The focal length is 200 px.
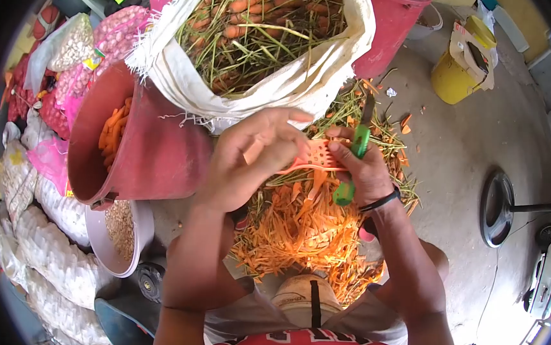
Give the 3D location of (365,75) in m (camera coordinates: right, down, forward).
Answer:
(0.428, -0.474, 0.796)

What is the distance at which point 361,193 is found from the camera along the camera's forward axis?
0.828ft

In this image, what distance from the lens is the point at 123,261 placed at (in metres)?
0.726

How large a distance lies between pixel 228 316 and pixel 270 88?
42.8cm

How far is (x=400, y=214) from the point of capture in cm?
23.0

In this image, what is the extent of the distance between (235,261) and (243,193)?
28.19 inches

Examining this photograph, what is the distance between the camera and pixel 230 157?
17.9cm

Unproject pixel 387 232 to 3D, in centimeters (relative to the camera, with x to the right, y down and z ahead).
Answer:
(16.1, 8.7, 24.4)

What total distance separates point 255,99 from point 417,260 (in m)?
0.353

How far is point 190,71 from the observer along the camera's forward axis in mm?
303

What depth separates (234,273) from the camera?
776 millimetres

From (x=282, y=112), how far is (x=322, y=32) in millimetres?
314

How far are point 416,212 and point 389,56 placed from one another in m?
0.706

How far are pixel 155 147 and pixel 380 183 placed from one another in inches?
20.18

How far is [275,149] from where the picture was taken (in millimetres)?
164

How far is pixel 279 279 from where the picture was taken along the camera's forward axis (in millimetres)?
753

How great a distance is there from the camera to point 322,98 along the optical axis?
441mm

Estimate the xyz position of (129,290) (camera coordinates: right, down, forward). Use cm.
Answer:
(-72.3, 56.2, 63.0)
